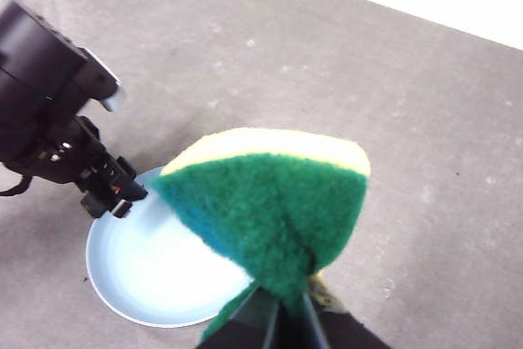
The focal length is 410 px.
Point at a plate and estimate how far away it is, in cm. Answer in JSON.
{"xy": [153, 272], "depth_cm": 45.5}
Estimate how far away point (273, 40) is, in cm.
67.0
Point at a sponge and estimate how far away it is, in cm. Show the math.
Position in the image: (272, 198)
Edges: (205, 242), (366, 185)
Span in the image = sqrt((366 - 205)^2 + (242 - 185)^2) = 171 px
Physical span: about 4.8 cm
Distance from the camera = focal length * physical span / span in the image = 410 * 4.8 / 171 = 11.5 cm
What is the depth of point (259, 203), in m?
0.11
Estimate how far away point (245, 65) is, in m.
0.64
